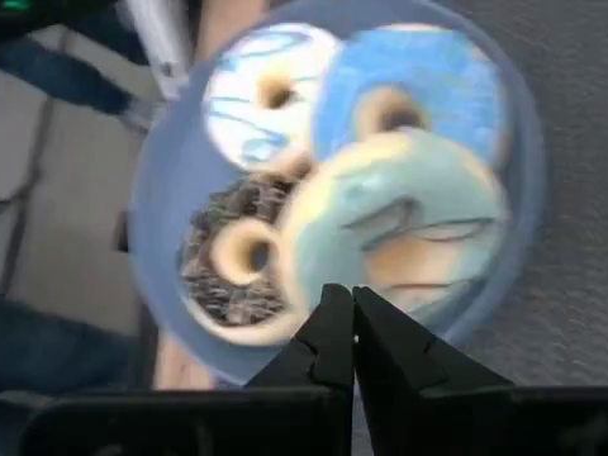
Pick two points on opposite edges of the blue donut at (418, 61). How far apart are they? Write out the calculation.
Real size ≈ 6.7 cm
Edge pixels: (322, 91), (503, 97)
Size in pixels = sqrt((503 - 322)^2 + (97 - 91)^2) = 181 px
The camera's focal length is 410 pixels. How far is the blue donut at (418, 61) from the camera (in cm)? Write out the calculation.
Distance from the camera = focal length * real size / size in pixels = 410 * 6.7 / 181 = 15.2 cm
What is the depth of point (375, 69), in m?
0.158
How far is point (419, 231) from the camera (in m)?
0.133
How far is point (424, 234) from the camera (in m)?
0.133
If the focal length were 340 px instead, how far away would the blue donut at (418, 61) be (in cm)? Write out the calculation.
Distance from the camera = focal length * real size / size in pixels = 340 * 6.7 / 181 = 12.6 cm
